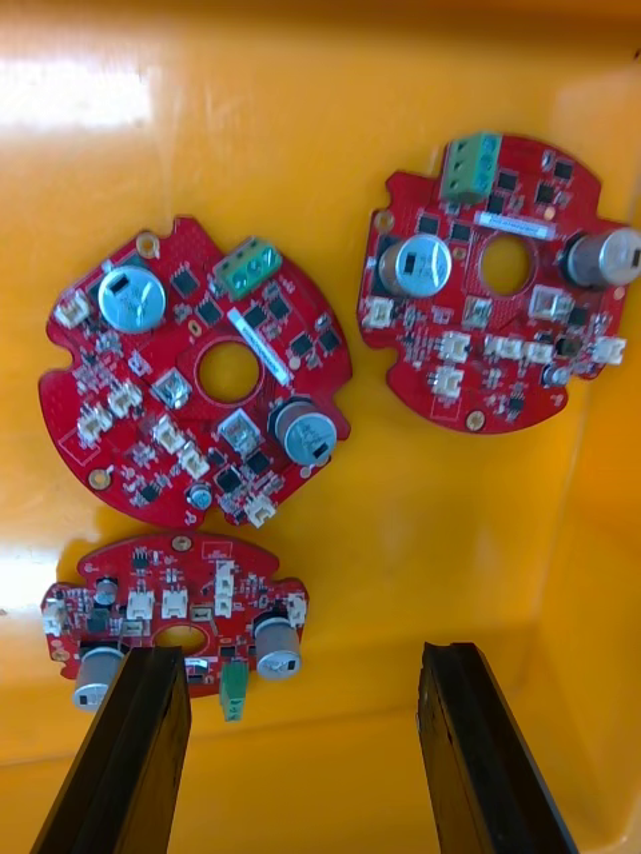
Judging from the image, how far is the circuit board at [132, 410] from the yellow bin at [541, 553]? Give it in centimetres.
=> The distance is about 17.3 cm.
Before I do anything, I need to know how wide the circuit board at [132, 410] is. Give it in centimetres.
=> It measures about 9.0 cm.
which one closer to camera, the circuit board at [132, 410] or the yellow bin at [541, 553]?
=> The circuit board is the nearer one.
